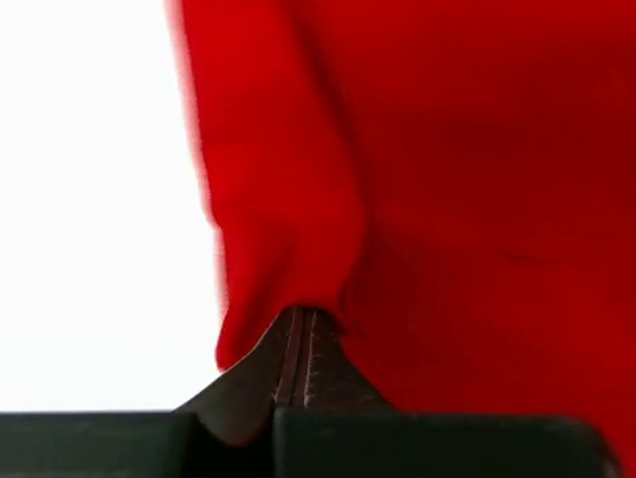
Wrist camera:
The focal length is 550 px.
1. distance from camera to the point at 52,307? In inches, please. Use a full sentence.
The camera sees the point at 52,307 at a depth of 8.6 inches.
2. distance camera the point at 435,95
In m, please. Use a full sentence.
The distance from the camera to the point at 435,95 is 0.133 metres.
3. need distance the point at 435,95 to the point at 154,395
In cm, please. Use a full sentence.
The real-world distance between the point at 435,95 and the point at 154,395 is approximately 16.0 centimetres.
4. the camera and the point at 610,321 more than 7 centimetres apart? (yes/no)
Yes
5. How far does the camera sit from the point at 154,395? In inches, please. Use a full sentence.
From the lens, the point at 154,395 is about 8.6 inches away.
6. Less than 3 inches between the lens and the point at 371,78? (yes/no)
No
